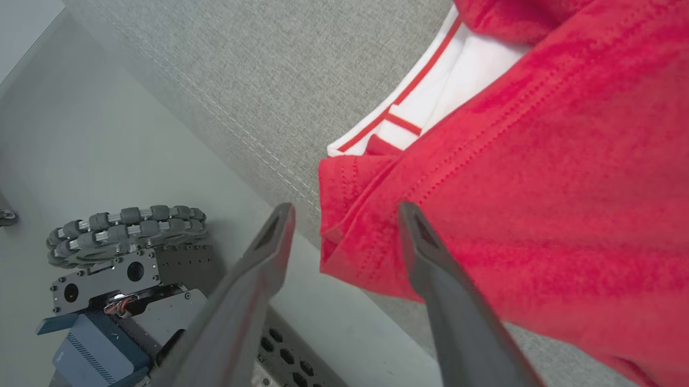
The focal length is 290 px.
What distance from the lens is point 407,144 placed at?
127 millimetres

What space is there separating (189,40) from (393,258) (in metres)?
0.186

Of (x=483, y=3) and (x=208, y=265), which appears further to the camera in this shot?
(x=208, y=265)

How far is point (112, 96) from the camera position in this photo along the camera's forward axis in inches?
21.09

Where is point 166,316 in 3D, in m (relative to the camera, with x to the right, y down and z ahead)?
(-0.236, 0.164, 0.370)

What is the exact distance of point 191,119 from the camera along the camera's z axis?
205 millimetres

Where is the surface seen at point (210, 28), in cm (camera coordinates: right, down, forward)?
(-8.4, -10.4, 17.2)

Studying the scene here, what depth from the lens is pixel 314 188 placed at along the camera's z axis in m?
0.163

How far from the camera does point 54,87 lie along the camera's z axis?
535mm

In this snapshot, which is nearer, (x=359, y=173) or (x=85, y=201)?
(x=359, y=173)

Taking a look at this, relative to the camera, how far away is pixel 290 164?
16.7 cm

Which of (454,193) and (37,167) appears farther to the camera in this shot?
(37,167)

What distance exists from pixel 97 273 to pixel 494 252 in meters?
0.438

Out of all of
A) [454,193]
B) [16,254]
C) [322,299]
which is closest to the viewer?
[454,193]

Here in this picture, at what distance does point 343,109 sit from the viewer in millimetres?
151

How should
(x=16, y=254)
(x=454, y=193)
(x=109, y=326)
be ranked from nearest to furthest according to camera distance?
(x=454, y=193)
(x=109, y=326)
(x=16, y=254)

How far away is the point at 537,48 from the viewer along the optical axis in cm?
10.0

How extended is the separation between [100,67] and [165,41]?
1.804 feet

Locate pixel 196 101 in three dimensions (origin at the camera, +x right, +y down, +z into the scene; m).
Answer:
(-0.101, -0.063, 0.190)

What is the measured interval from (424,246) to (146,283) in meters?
0.386

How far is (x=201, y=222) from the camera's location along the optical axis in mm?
447

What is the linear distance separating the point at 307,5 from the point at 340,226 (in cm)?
12.4
